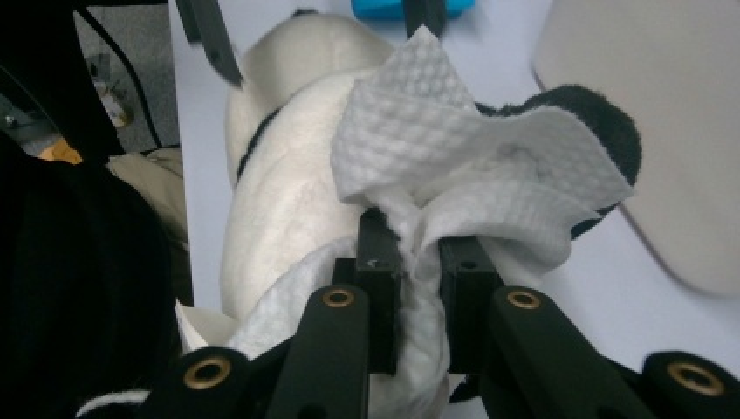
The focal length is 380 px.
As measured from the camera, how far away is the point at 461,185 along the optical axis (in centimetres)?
9.4

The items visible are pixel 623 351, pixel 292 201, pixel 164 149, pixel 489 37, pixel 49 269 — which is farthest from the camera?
pixel 164 149

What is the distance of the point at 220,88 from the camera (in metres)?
0.346

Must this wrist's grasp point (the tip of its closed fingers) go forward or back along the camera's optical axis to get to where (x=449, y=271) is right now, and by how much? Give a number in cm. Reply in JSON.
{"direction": "back", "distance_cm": 3.3}

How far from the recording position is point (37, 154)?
1152 millimetres

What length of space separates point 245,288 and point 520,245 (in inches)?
3.15

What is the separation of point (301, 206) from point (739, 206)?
0.226 m

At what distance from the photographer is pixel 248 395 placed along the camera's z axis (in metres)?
0.056

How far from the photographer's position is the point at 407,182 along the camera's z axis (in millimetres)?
94

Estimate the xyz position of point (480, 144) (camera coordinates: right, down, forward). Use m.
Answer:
(0.026, -0.015, 0.088)

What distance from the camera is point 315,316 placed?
6.6cm

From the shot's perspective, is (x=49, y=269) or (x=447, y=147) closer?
(x=447, y=147)

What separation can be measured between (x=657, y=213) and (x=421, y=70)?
0.236 m

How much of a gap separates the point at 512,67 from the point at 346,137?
31.2cm

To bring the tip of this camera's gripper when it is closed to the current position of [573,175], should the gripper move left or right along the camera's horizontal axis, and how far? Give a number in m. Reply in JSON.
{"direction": "right", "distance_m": 0.041}

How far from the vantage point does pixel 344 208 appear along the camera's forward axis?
11.2 cm

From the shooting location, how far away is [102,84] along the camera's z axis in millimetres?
1109

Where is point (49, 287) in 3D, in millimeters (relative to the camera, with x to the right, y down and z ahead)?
(-244, 60, 287)

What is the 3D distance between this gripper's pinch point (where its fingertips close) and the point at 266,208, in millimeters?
46

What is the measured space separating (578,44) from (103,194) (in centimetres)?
43.1

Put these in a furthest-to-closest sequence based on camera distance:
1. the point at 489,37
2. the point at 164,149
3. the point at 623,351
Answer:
the point at 164,149 > the point at 489,37 > the point at 623,351

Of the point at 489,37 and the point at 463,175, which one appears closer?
the point at 463,175

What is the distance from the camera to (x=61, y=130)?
497mm

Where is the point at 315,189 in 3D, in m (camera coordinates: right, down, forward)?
(-0.017, -0.006, 0.115)

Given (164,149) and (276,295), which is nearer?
(276,295)

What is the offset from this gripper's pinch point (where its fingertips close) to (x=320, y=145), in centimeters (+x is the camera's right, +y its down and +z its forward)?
(-2.5, -2.7, 0.8)

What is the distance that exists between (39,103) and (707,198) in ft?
2.167
